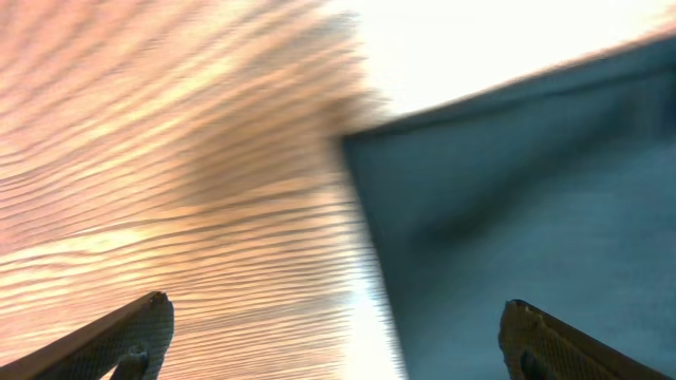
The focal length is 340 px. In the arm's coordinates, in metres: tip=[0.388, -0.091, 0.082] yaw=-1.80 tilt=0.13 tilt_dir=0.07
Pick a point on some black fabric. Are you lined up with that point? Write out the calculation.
Black fabric: at (514, 184)
Spot straight below the gripper: (344, 200)
Error right in the picture ≈ 0.087 m
Error up in the picture ≈ 0.011 m
Picture right, in the arm's axes = (cos(yaw), sin(yaw)) = (cos(-1.80), sin(-1.80)) = (-0.227, -0.974)
Picture up, in the arm's axes = (-sin(yaw), cos(yaw)) = (0.974, -0.227)
Move = error right × picture right + error up × picture up = 0.087 × (-0.227, -0.974) + 0.011 × (0.974, -0.227) = (-0.009, -0.087) m
Target = tip + move = (0.388, -0.091) + (-0.009, -0.087) = (0.379, -0.178) m
Distance to move = √((-0.009)² + (-0.087)²) = 0.087 m
Lined up (within 0.02 m)? 0.087 ≥ 0.02, so no
